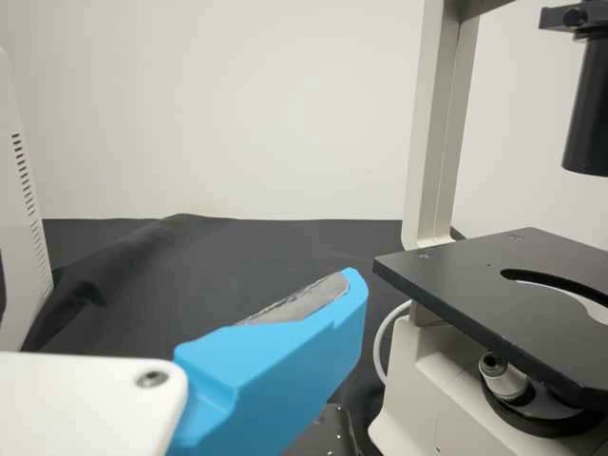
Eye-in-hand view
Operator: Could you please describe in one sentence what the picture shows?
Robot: The picture shows a blue gripper finger in the foreground beside a microscope with a black stage, with a dark cloth-covered surface and a plain pale wall behind them.
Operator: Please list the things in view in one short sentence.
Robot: In view are a blue gripper finger with a grey pad, a white part with a screw, a microscope with a black stage, a white vented device, a cable, a dark cloth and a pale wall.
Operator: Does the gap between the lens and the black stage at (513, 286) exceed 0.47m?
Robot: nope
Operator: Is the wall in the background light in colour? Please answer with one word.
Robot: Yes
